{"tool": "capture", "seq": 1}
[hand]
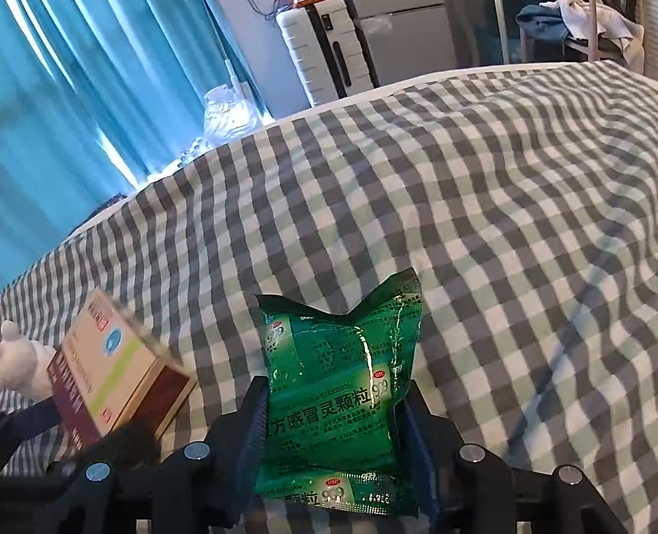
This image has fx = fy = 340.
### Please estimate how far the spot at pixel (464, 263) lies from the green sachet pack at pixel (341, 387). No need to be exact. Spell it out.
Eight centimetres

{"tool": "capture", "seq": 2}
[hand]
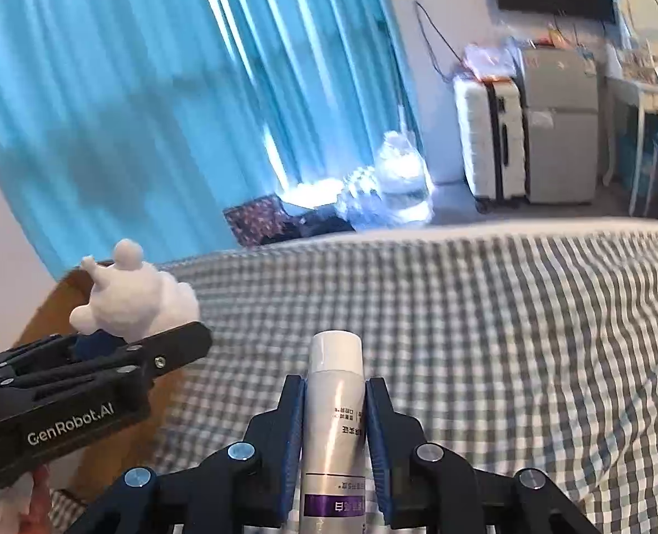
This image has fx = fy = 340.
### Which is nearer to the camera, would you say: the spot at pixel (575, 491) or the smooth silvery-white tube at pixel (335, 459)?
The smooth silvery-white tube at pixel (335, 459)

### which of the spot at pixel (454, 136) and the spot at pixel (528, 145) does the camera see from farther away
The spot at pixel (454, 136)

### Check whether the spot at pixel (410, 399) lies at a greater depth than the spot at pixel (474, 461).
Yes

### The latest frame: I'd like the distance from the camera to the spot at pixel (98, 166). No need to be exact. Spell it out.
Eighty-nine centimetres

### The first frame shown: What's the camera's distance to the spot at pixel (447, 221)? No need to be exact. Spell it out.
Sixteen centimetres

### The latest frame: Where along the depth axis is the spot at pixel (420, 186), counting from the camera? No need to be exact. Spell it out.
One hundred forty-eight centimetres

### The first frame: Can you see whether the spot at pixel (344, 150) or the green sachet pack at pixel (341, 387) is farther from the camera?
The spot at pixel (344, 150)

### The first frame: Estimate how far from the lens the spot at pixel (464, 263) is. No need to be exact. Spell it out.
Fifteen centimetres

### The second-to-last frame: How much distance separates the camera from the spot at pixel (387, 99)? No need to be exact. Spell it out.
Twenty-three centimetres

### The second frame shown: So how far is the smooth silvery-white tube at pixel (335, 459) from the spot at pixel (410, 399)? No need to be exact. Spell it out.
Twenty-three centimetres

